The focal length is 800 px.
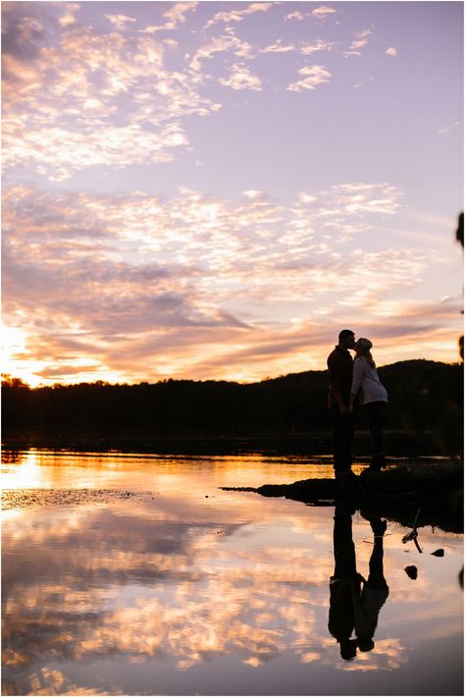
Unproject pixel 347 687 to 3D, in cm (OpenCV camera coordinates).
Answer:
(50, 147, 349)

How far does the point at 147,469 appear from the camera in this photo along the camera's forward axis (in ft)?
51.6

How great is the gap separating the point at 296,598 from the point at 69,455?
15.9m

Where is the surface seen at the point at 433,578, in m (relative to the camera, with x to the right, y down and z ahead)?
(1.39, 1.59, 5.55)

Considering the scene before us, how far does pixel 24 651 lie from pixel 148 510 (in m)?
5.49

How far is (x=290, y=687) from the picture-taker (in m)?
3.49

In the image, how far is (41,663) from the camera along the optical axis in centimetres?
379

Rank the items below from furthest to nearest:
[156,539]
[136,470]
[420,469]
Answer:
[136,470] → [420,469] → [156,539]

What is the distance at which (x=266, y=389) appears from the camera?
7638cm

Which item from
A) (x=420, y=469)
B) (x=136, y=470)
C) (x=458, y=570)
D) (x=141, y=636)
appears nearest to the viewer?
(x=141, y=636)

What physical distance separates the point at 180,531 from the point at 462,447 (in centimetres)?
387

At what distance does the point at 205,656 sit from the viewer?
3.89 metres

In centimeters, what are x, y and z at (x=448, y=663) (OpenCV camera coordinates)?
(102, 148, 379)

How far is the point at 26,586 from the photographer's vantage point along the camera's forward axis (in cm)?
532

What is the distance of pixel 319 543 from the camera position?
705 cm

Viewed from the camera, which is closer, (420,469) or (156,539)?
(156,539)

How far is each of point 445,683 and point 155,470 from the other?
12.1m

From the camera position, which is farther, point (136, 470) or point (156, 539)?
point (136, 470)

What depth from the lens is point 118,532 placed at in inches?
303

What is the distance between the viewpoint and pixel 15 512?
29.9 feet

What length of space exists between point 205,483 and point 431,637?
8.77 meters

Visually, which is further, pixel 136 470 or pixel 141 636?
pixel 136 470

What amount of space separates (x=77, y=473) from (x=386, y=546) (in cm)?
879
